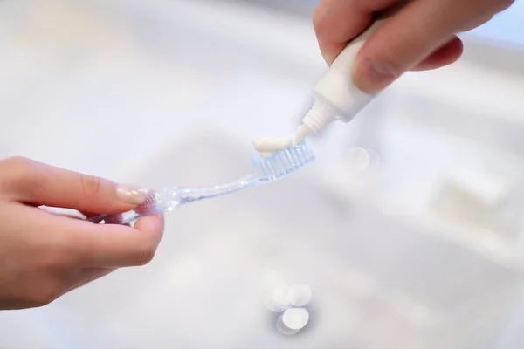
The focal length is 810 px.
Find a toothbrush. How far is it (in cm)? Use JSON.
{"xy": [201, 193], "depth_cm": 40.7}
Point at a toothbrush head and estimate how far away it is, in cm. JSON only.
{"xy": [282, 162], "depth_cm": 39.8}
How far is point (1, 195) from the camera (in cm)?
34.9
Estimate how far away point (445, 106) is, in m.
0.516
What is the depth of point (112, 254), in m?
0.351
